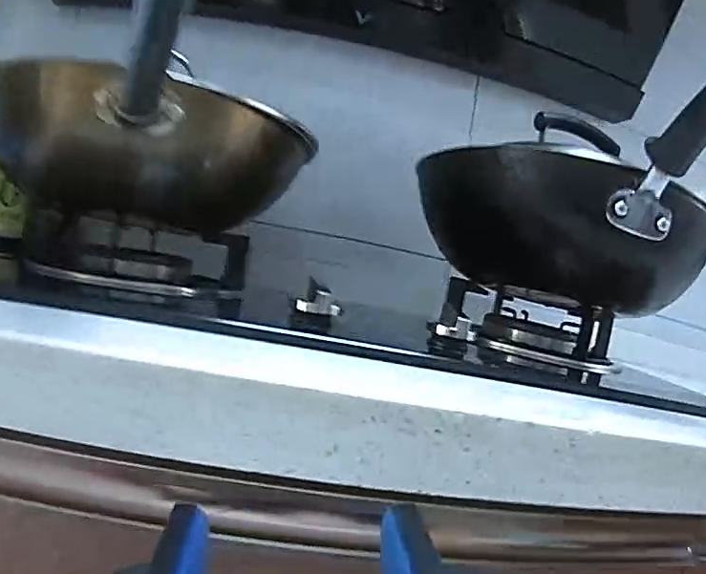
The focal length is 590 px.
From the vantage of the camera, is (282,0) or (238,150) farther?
(282,0)

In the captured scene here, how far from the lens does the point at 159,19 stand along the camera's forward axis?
0.286 metres

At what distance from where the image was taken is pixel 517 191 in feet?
1.547

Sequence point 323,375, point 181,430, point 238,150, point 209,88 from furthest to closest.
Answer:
point 238,150, point 209,88, point 323,375, point 181,430

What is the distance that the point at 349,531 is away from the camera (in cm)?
26.1

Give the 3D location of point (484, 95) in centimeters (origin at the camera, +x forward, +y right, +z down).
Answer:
(86.0, 20.5, -29.7)

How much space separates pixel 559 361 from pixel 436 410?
30.9 cm

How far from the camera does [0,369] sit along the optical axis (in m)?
0.223

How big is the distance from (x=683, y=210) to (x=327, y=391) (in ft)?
1.177

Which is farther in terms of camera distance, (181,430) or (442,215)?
(442,215)

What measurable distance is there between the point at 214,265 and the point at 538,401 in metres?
0.352

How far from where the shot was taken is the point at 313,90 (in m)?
0.814

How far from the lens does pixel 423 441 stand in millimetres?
258

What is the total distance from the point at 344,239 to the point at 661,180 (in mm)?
500

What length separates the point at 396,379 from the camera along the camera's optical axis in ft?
0.993

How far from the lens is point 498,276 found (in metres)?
0.543

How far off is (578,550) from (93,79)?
0.432 meters

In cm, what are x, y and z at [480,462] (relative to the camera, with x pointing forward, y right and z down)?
(26.3, 6.1, 8.1)

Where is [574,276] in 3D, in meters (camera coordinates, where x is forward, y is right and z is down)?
(0.495, 0.196, -0.013)

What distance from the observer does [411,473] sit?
0.845 feet

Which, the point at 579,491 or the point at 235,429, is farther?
the point at 579,491

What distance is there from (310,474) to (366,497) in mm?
31

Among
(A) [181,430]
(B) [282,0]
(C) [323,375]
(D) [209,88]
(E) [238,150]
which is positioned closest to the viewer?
(A) [181,430]
